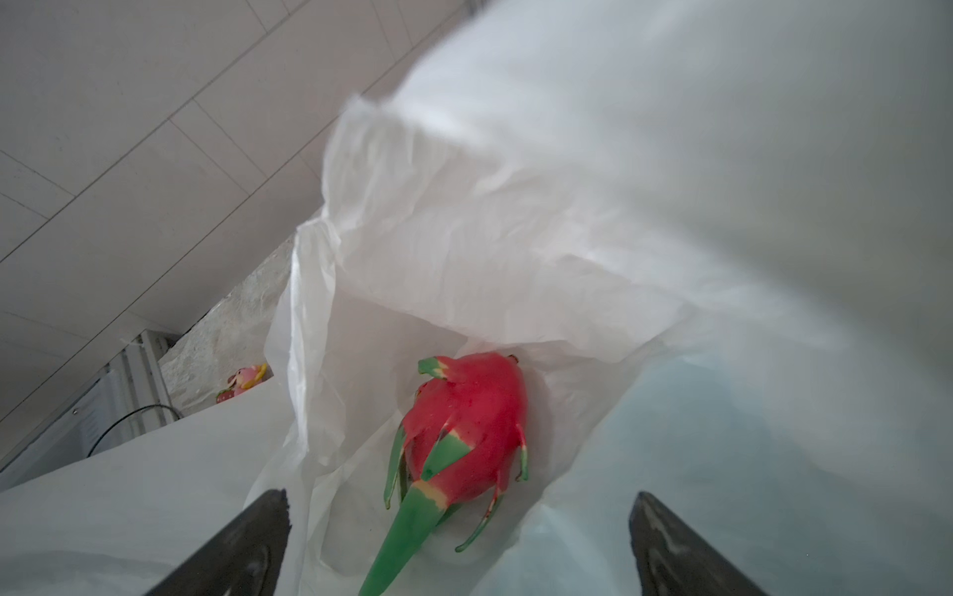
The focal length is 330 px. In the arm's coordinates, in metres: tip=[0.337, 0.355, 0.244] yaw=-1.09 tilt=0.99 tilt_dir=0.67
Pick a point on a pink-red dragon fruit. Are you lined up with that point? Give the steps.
Pink-red dragon fruit: at (469, 428)
Where the gripper would land if it went straight down: (530, 510)
Error right in the picture ≈ -0.029 m
Error up in the picture ≈ 0.047 m
Picture right, in the arm's axes = (cos(yaw), sin(yaw)) = (cos(-1.09), sin(-1.09)) = (0.462, -0.887)
Picture up, in the arm's axes = (-sin(yaw), cos(yaw)) = (0.887, 0.462)
Move = error right * picture right + error up * picture up = -0.029 * (0.462, -0.887) + 0.047 * (0.887, 0.462) = (0.028, 0.047) m
Target = tip + move = (0.337, 0.355) + (0.028, 0.047) = (0.365, 0.402) m
Length of the move = sqrt(0.028^2 + 0.047^2) = 0.055 m
Lined up (within 0.02 m)? 0.055 >= 0.02, so no
